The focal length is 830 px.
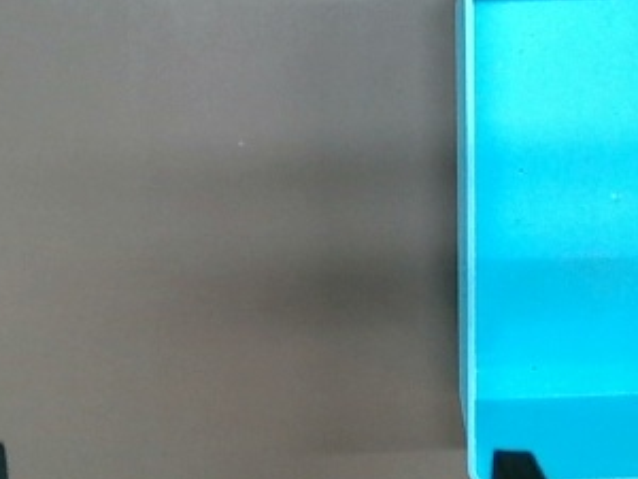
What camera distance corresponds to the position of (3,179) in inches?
22.94

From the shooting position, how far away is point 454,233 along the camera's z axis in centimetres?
58.8

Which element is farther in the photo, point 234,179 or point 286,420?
point 286,420

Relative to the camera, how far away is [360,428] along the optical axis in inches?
24.84

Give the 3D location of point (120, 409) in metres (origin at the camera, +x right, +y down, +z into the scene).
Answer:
(-0.150, 0.127, 0.630)

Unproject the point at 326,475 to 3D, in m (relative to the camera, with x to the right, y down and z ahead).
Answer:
(0.006, 0.178, 0.642)

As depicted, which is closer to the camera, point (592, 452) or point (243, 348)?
point (592, 452)

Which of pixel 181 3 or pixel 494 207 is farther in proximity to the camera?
pixel 494 207

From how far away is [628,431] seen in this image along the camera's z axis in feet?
1.895

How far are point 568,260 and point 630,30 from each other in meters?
0.165

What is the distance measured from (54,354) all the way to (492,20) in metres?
0.398

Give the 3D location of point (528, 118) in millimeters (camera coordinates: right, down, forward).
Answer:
(145, -84, 565)

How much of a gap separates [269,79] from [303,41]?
0.115ft

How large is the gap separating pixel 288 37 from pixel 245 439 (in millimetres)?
301

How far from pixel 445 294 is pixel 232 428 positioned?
189mm

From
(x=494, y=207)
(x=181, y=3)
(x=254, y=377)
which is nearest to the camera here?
(x=181, y=3)

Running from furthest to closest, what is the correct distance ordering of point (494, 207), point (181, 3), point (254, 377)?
point (254, 377)
point (494, 207)
point (181, 3)

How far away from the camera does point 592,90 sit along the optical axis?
1.834 ft

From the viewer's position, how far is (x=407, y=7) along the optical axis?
0.546 meters

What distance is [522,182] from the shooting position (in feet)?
1.894

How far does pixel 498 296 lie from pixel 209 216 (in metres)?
0.216

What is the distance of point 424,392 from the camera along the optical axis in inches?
24.48

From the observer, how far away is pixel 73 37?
0.554m
